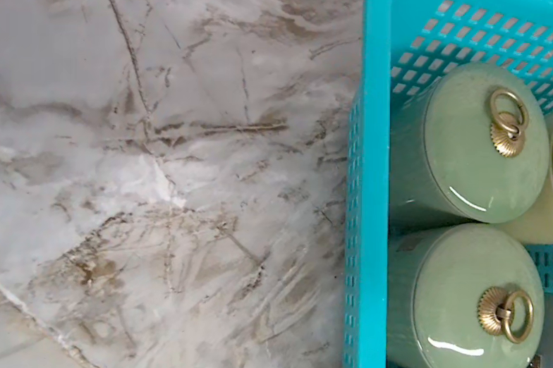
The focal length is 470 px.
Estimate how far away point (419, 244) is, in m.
0.246
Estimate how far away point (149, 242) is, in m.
0.264
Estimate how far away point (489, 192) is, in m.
0.240
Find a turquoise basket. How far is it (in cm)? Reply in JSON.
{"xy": [453, 6], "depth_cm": 23.9}
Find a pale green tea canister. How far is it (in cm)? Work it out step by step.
Location: (468, 132)
Opposite edges: (460, 67), (472, 219)
Size in pixels = √((472 − 460)² + (219 − 67)²) = 152 px
True size ≈ 7.4 cm
Distance from the camera = focal length × true size ÷ size in pixels = 470 × 7.4 ÷ 152 = 22.9 cm
